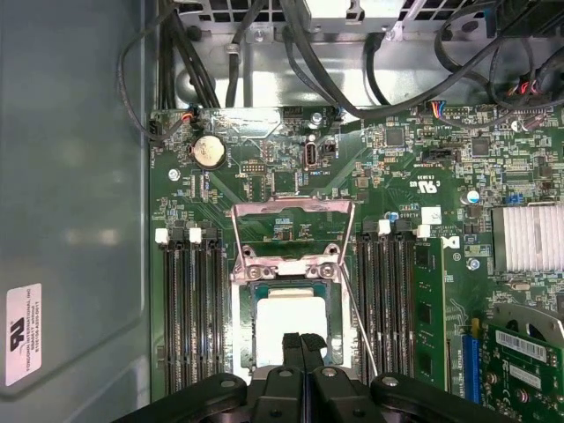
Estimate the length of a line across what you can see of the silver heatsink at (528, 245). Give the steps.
Physical size ≈ 4.2 cm
Edge pixels: (527, 206), (529, 271)
Size in the image = √((529 - 527)² + (271 - 206)²) = 65 px
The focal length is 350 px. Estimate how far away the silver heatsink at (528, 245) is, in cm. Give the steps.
Distance from the camera = focal length × physical size / size in the image = 350 × 4.2 / 65 = 22.6 cm
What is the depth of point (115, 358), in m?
0.179
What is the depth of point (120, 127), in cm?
19.3
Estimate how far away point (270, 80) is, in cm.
24.8
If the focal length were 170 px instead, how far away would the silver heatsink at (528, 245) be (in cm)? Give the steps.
Distance from the camera = focal length × physical size / size in the image = 170 × 4.2 / 65 = 11.0 cm
